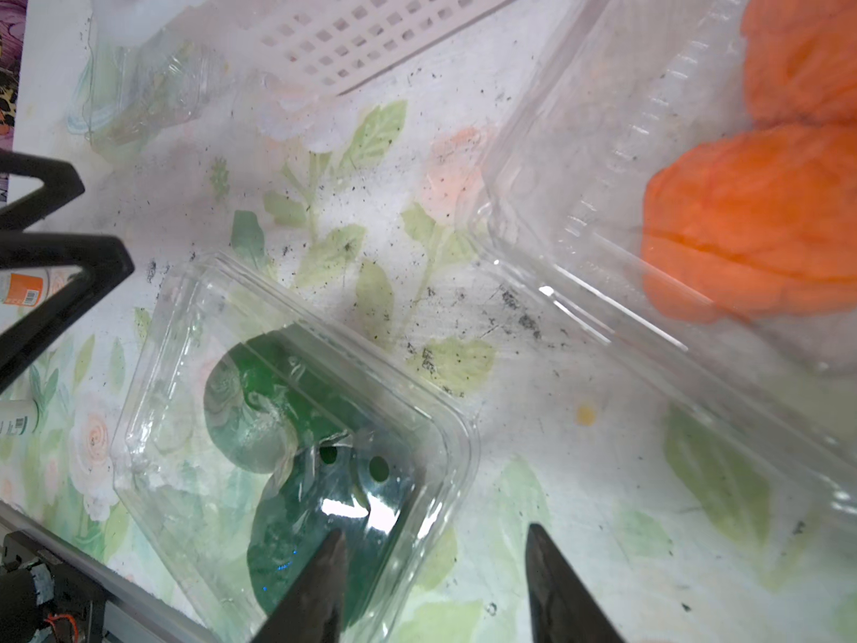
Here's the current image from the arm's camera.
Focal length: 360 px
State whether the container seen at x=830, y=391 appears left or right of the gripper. right
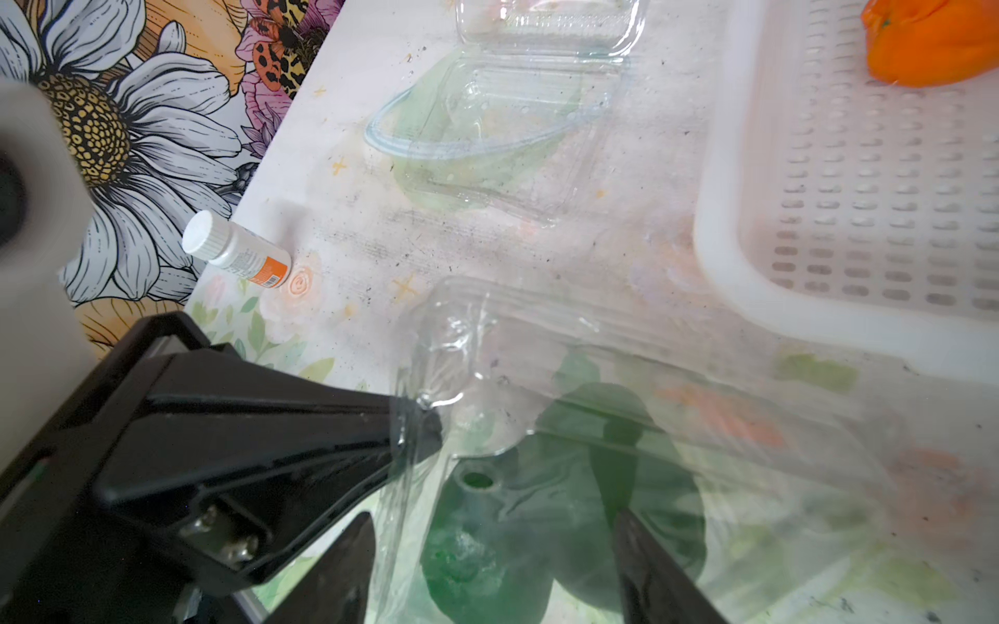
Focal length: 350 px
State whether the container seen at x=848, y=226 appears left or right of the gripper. right
